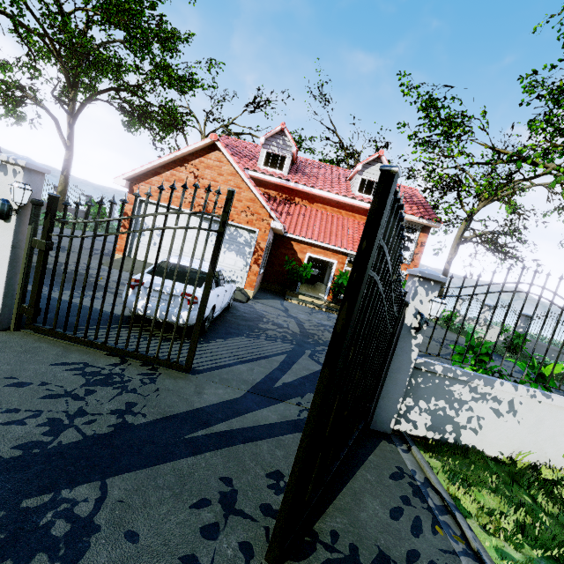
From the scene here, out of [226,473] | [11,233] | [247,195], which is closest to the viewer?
[226,473]

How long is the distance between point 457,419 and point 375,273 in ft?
12.4

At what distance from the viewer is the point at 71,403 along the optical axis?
10.5 ft

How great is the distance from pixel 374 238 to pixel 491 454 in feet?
16.4

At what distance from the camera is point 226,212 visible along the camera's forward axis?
4.16m

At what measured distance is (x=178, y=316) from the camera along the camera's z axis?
172 inches

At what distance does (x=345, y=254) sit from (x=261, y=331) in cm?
926

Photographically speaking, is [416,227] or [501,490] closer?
[501,490]

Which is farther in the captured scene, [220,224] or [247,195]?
[247,195]

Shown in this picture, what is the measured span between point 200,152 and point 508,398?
12074mm

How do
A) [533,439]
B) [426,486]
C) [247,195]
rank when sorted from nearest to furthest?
1. [426,486]
2. [533,439]
3. [247,195]

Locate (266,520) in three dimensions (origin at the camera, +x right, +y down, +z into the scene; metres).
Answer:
(-0.13, 2.08, 2.46)

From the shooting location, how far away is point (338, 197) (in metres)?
16.7

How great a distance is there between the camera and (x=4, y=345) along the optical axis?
397 centimetres

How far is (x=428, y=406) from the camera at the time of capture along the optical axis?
14.8 feet

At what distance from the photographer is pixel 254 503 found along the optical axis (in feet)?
8.49

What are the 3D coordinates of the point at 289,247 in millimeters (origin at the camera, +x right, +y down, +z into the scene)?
(414, -1924, 15586)

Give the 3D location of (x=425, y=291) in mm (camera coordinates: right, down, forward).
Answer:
(2128, 138, 4191)

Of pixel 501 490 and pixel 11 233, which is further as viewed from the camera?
pixel 11 233

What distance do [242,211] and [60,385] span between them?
9214mm

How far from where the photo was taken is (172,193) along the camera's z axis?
418 centimetres

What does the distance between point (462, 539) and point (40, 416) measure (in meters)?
4.48

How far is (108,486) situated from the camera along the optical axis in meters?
2.37
